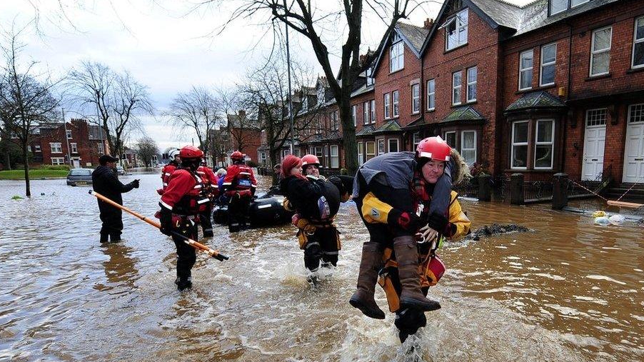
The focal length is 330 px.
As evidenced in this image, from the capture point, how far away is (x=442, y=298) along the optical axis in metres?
4.19

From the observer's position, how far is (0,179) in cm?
3898

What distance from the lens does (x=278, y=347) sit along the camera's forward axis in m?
3.29

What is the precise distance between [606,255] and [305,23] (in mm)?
8813

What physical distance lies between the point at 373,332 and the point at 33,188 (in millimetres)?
30293

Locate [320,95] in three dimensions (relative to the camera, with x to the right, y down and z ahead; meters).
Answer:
(-0.08, -8.00, 30.99)

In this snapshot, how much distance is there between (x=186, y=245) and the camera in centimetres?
474

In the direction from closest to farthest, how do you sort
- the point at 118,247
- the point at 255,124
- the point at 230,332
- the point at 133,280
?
the point at 230,332 → the point at 133,280 → the point at 118,247 → the point at 255,124

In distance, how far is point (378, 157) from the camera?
2.67m

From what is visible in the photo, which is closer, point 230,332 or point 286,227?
point 230,332

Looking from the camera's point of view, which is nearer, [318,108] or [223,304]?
[223,304]

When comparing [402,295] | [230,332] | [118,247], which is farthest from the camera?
[118,247]

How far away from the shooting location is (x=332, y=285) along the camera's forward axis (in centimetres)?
482

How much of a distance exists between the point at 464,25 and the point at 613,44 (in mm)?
7017

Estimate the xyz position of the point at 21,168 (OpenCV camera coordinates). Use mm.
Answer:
(-44899, -1802, 50886)

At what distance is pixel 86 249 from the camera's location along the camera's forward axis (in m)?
7.40

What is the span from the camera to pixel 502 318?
3.60 metres

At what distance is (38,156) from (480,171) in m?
75.8

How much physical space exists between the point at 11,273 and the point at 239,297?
4319mm

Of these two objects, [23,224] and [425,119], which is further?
[425,119]

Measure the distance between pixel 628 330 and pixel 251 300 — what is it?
13.8ft

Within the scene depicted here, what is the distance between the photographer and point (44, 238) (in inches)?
333

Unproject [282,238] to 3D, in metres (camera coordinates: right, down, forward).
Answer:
(-0.95, 1.40, 8.03)
